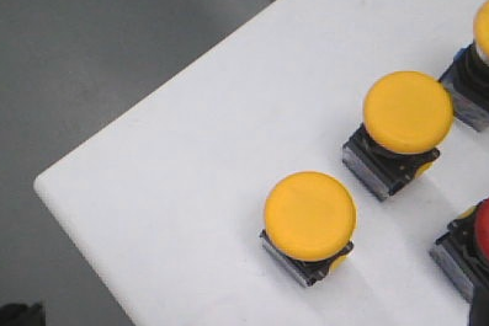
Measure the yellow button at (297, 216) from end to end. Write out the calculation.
Actual span: about 3.7 cm
Opposite edges: (264, 216), (355, 216)
Span in the image = 355 - 264 = 91 px
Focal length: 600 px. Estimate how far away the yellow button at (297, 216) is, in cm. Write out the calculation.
Distance from the camera = focal length * actual span / span in the image = 600 * 3.7 / 91 = 24.4 cm
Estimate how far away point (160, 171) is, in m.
0.33
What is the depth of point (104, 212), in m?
0.33
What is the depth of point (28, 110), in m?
1.18
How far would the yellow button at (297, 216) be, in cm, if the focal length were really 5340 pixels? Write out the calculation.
Distance from the camera = focal length * actual span / span in the image = 5340 * 3.7 / 91 = 217.1 cm
